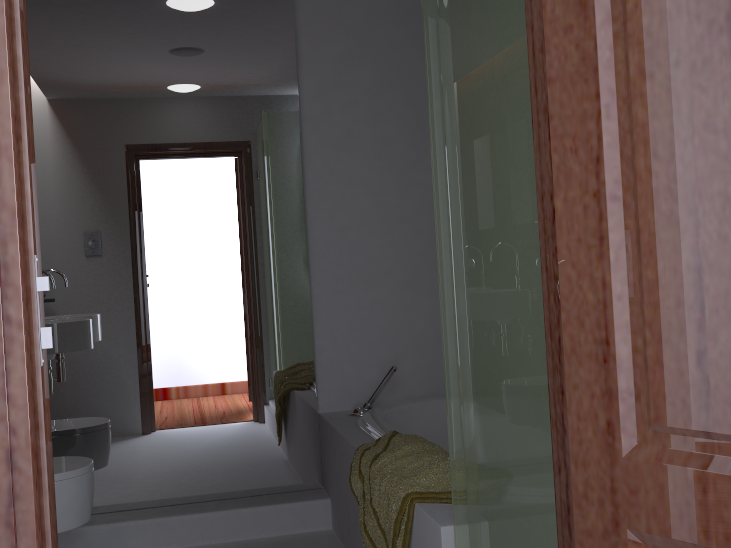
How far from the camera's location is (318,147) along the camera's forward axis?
12.6 feet

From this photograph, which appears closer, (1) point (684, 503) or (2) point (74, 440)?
(1) point (684, 503)

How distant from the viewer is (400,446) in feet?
9.23

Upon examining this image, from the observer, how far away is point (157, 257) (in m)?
3.68

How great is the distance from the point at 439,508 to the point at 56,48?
2.48 metres

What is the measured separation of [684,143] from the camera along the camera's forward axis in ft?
3.38

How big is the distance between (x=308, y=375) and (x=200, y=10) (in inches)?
63.6

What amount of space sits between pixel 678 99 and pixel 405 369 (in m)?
2.97

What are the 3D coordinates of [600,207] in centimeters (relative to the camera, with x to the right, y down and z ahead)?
(30, -8, 112)

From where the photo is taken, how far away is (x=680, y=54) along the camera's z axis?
103 cm

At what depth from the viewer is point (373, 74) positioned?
390cm

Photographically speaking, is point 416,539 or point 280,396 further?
point 280,396

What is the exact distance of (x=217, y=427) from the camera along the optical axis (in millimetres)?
3734

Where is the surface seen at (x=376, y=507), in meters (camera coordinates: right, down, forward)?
(0.03, 0.69, 2.63)

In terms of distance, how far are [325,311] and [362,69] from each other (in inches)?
42.4

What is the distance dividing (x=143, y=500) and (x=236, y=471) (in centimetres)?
39

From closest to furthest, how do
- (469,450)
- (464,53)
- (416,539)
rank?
(464,53) < (469,450) < (416,539)

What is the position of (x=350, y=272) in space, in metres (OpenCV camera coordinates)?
(-0.07, -0.01, 3.88)

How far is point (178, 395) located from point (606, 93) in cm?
290

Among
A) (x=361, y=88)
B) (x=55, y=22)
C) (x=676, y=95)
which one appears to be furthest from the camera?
(x=361, y=88)

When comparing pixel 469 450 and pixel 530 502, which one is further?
pixel 469 450

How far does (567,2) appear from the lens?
3.76 ft

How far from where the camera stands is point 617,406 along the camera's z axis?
112 centimetres
